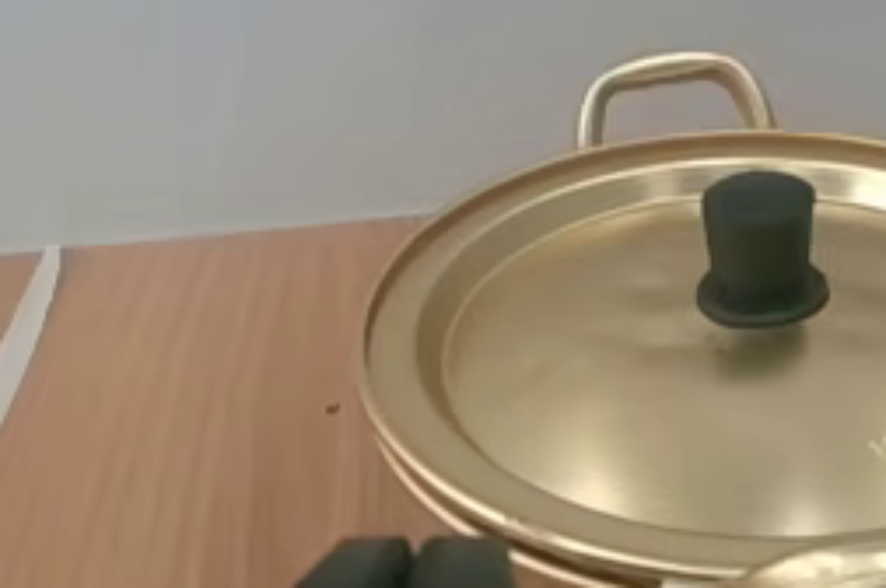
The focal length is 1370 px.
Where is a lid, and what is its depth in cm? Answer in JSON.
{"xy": [705, 355], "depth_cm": 27.2}
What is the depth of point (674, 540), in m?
0.232
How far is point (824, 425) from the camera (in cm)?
25.5
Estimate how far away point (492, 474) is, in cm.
25.3
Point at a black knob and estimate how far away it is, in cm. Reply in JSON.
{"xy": [758, 285], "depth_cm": 27.9}
